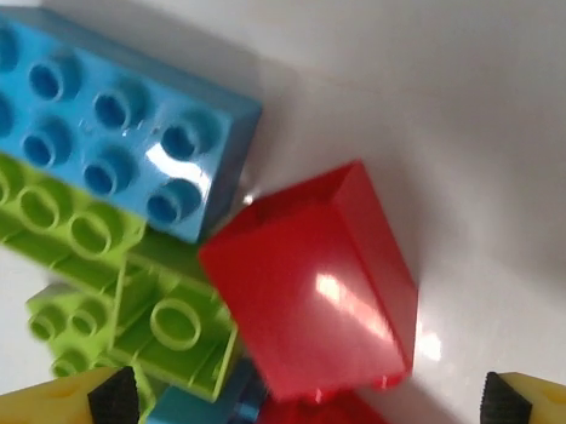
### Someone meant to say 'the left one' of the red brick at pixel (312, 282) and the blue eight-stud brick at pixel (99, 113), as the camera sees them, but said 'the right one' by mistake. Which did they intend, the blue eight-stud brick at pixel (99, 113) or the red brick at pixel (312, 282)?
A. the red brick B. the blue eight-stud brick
B

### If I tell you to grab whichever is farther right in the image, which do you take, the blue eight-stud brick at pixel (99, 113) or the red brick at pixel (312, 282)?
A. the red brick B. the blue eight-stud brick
A

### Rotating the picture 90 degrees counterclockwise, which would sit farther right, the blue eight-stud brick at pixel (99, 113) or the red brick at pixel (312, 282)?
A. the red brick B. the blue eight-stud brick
A

